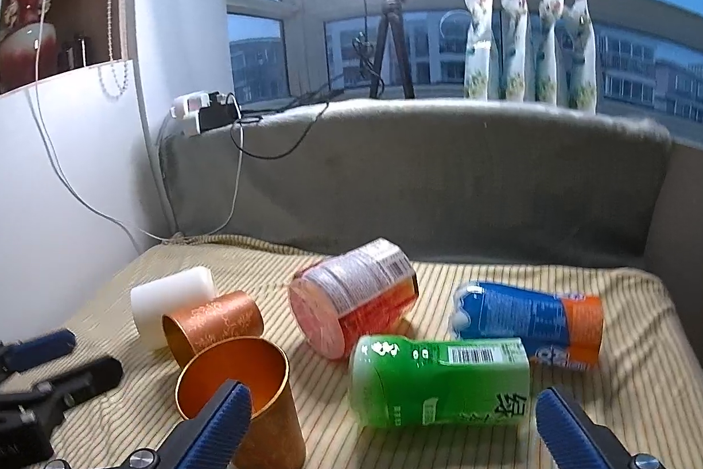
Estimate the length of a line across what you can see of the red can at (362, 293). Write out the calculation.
Real span ≈ 11.7 cm
Edges: (299, 326), (413, 267)
Span in pixels = √((413 − 299)² + (326 − 267)²) = 128 px
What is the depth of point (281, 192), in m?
0.514
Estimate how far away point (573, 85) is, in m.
0.483
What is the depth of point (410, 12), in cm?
95.2
